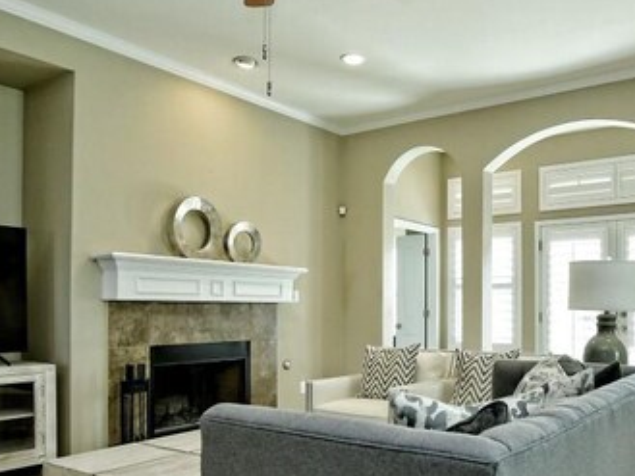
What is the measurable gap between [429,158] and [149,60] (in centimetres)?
386

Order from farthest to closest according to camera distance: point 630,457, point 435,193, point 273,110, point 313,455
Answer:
point 435,193 > point 273,110 > point 630,457 > point 313,455

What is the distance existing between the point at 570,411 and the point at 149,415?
3608 mm

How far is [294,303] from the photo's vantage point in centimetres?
572

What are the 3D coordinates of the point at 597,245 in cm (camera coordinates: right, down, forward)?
(293, 8, 617)

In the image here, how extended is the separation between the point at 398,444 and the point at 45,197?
3869 millimetres

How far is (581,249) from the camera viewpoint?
630cm

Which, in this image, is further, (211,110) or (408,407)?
(211,110)

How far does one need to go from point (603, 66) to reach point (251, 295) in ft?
10.7

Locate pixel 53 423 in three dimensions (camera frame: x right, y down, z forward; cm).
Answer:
(-164, 119, 408)

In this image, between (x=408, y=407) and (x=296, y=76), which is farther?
(x=296, y=76)

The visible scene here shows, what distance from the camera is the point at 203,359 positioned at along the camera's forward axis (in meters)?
4.94

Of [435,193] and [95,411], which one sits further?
[435,193]

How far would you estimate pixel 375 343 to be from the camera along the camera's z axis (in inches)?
229

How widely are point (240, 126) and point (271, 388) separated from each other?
2259 millimetres

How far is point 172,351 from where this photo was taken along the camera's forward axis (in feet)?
15.7

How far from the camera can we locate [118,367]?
14.5 ft

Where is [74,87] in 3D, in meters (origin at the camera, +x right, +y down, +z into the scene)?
(-1.56, -0.96, 4.44)

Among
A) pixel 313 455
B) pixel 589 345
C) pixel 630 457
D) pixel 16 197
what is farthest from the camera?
pixel 16 197

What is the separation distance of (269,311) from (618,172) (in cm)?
379

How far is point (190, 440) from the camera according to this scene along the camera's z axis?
3.23m

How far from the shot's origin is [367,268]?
6056 millimetres

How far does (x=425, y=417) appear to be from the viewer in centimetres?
159
